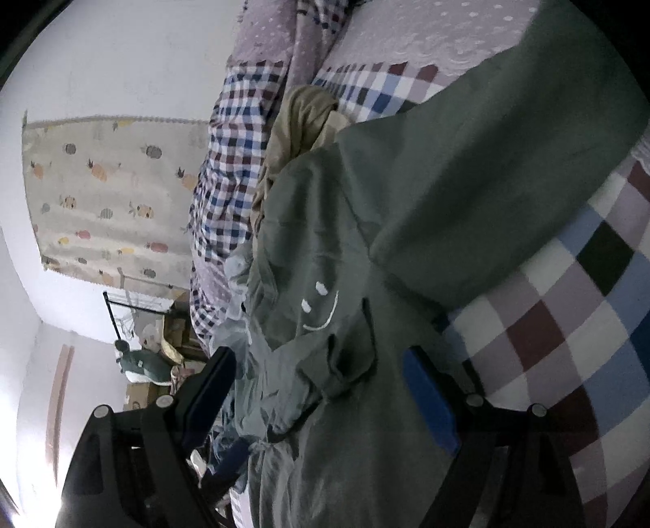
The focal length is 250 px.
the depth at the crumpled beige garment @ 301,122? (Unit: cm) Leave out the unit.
32.0

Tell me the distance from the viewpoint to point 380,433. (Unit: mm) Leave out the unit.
130

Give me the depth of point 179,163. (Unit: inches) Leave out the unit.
38.0

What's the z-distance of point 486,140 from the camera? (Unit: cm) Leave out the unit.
8.3

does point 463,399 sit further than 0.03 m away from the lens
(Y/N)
Y

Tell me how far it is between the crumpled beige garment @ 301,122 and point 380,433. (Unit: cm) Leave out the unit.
39.0

